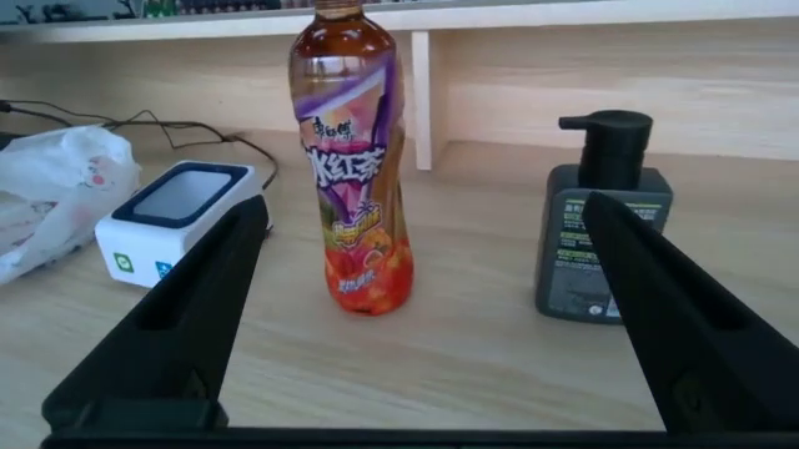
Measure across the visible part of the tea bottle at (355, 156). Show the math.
Actual size ≈ 5.3 cm
Endpoints: (310, 161), (402, 152)
Apparent size = √((402 − 310)² + (161 − 152)²) = 92 px
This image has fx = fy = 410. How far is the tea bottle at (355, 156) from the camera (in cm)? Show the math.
Depth = focal length × actual size / apparent size = 410 × 5.3 / 92 = 23.6 cm
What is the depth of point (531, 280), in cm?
31.9
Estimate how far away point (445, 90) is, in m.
0.526
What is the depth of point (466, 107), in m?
0.550
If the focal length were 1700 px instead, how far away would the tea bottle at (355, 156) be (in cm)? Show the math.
Depth = focal length × actual size / apparent size = 1700 × 5.3 / 92 = 97.9 cm
